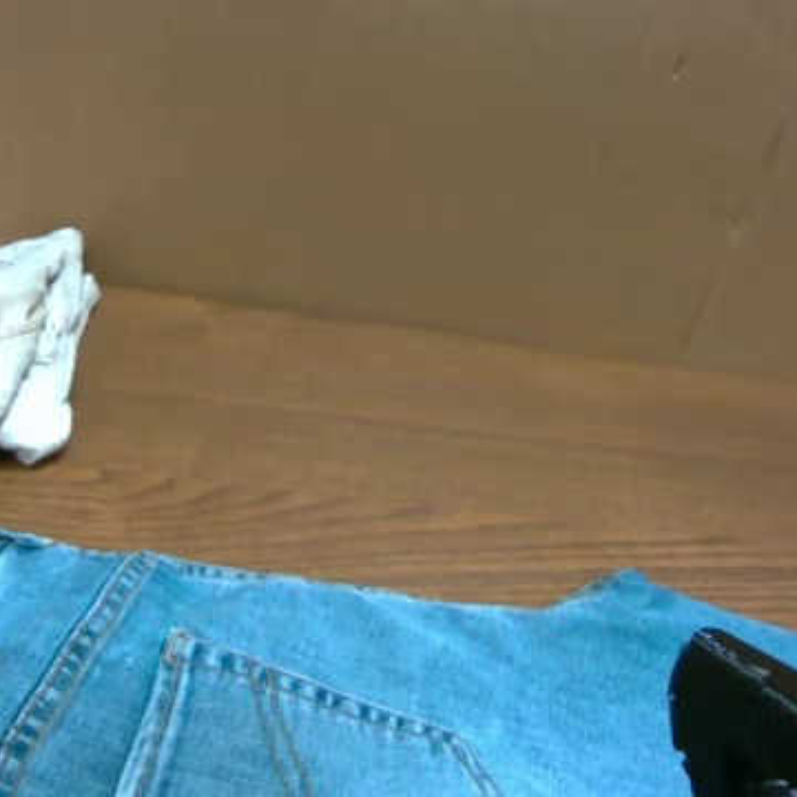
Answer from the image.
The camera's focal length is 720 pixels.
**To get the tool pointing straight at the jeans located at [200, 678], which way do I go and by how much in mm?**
Slide 53 mm to the left and 141 mm down.

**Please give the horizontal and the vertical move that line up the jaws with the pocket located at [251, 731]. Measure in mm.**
Go 32 mm to the left and 145 mm down.

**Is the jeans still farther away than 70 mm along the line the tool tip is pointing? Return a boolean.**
True

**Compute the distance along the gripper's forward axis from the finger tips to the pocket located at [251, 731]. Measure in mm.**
Something like 106 mm.

